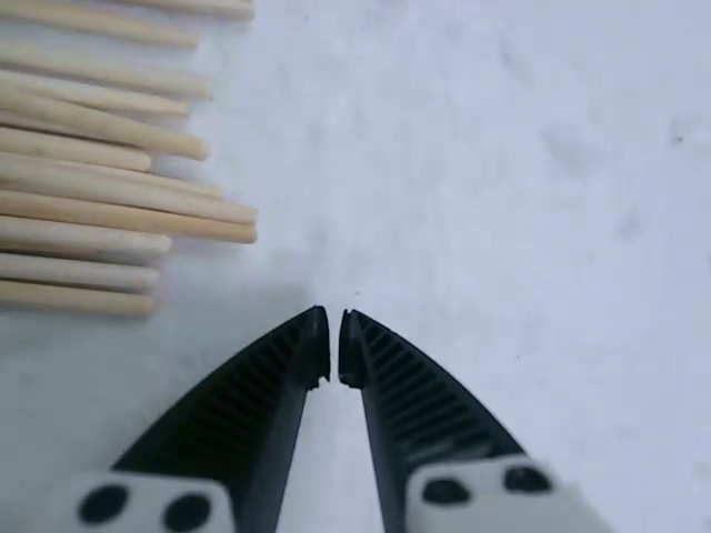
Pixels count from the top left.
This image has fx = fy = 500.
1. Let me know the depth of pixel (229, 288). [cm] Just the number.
14.9
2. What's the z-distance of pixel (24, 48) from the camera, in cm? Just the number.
13.5
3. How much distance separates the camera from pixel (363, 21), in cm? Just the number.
16.7
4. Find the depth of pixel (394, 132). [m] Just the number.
0.168
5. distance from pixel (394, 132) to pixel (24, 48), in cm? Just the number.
10.8
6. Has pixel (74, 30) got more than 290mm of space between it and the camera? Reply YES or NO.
NO
